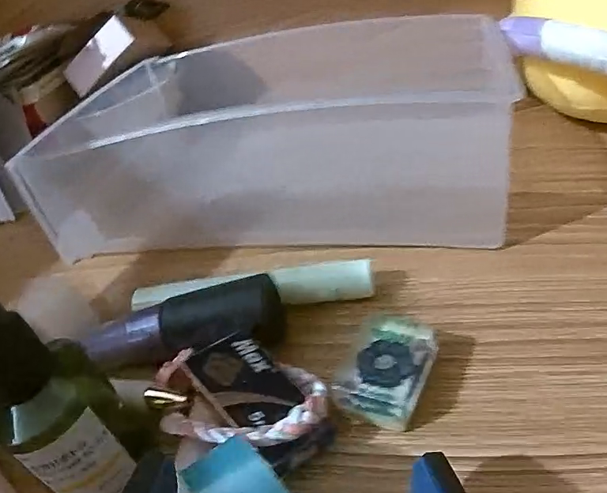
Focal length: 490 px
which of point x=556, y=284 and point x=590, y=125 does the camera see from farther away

point x=590, y=125

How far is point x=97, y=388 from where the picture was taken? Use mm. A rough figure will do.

around 130 mm

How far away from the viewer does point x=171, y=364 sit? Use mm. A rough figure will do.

around 168 mm

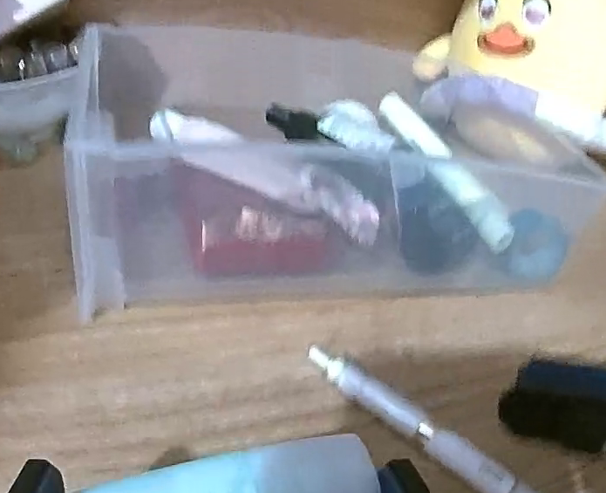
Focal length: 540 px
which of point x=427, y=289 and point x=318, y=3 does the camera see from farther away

point x=318, y=3

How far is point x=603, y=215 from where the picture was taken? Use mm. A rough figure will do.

around 402 mm

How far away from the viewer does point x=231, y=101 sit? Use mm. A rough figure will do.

around 329 mm

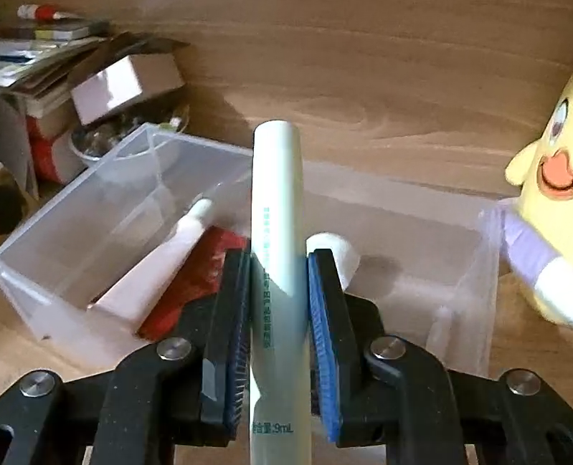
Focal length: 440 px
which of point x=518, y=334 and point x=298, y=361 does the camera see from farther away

point x=518, y=334

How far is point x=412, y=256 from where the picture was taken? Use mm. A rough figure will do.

around 296 mm

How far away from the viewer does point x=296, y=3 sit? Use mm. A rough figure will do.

around 308 mm

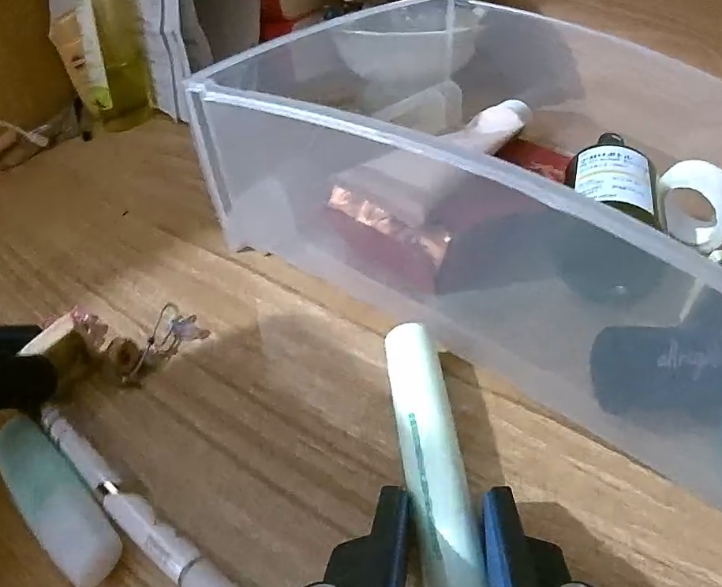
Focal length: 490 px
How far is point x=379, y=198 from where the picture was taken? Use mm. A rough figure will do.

around 129 mm

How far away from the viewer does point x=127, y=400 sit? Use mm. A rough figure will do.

around 157 mm

